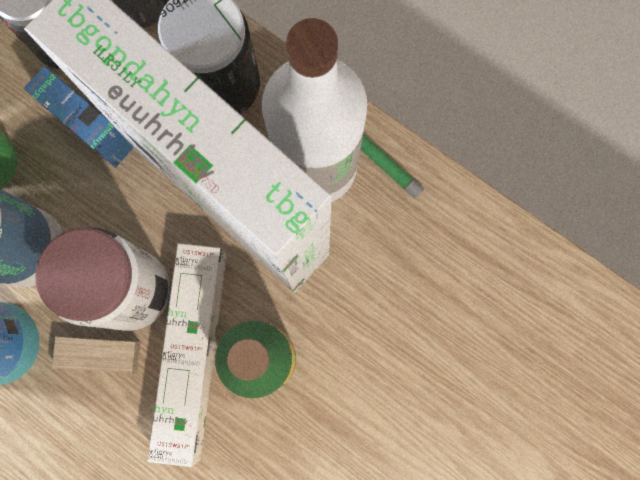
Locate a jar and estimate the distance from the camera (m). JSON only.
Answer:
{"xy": [101, 280], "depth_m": 0.586}

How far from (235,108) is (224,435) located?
11.81 inches

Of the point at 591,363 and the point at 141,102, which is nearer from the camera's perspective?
the point at 141,102

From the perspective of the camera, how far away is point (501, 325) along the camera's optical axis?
2.401 feet

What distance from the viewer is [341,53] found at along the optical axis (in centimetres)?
148.8

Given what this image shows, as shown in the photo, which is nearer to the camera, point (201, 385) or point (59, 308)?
point (59, 308)

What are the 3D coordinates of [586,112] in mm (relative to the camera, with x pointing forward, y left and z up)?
(1469, -495, 237)

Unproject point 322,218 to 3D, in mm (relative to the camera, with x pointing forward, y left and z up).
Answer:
(503, -2, 14)

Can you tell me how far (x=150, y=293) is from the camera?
2.147 ft

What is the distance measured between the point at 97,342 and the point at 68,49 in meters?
0.32

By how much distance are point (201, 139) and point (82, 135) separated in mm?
260

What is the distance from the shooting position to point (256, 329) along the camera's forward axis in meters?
0.62

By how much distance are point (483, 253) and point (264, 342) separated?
246 mm

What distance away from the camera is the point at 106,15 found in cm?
47.6

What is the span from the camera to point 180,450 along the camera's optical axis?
67.1 cm

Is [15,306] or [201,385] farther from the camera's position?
[15,306]

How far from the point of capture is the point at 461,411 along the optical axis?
2.366 feet

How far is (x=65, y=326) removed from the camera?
0.73m
